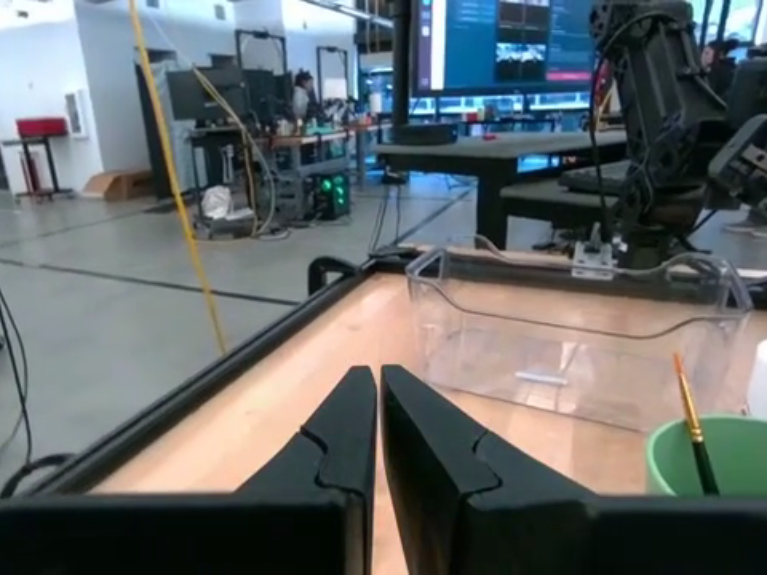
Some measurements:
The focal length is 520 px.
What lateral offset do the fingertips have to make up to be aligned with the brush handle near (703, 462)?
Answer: Around 5.2 inches right.
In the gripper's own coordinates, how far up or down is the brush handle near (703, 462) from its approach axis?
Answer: It's 2.8 inches down in the gripper's frame.
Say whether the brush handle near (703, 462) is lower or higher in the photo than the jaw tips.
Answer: In the photo, the brush handle near (703, 462) appears lower than the jaw tips.
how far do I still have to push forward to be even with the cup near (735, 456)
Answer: Around 2.9 inches forward.
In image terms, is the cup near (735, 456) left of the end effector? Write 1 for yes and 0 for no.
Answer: 0
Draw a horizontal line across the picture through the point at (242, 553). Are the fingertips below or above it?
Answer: The fingertips appear above the point at (242, 553) in the picture.
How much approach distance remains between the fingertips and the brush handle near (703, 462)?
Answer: 2.5 inches along the approach axis.
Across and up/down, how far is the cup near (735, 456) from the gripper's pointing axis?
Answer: Move 6.1 inches right and 3.0 inches down.
